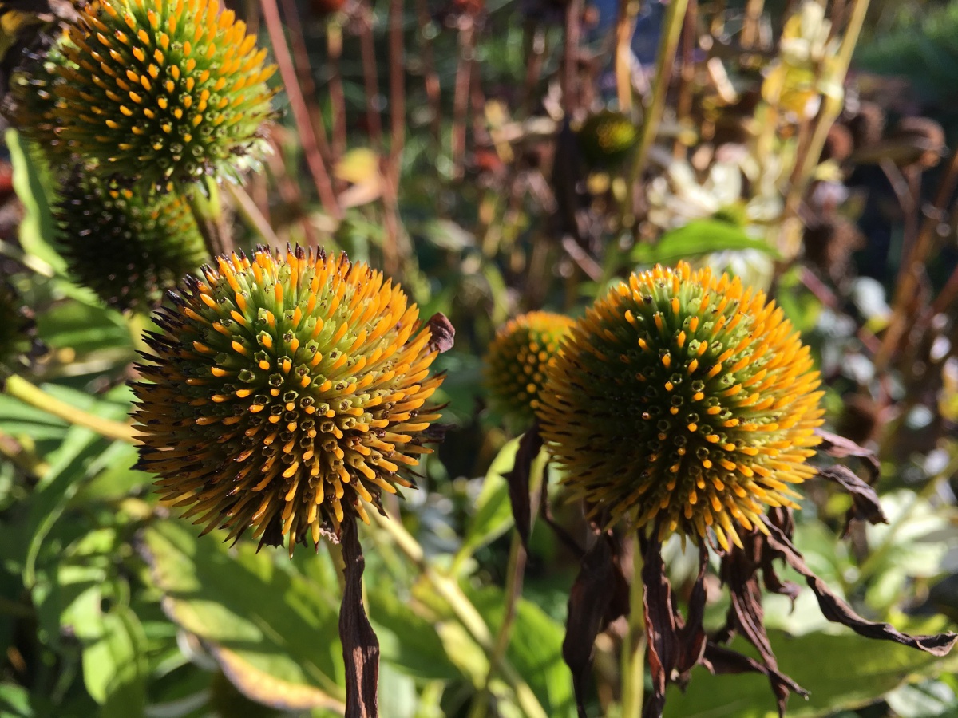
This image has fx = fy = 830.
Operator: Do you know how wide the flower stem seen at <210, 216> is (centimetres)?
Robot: 0.5 cm
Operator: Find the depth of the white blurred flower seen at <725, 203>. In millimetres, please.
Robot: 258 mm
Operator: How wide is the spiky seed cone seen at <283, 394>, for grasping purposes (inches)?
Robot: 1.6 in
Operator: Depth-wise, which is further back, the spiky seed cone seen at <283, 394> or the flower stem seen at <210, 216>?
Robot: the flower stem
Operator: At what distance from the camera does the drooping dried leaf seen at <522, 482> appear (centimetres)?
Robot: 13.0 cm
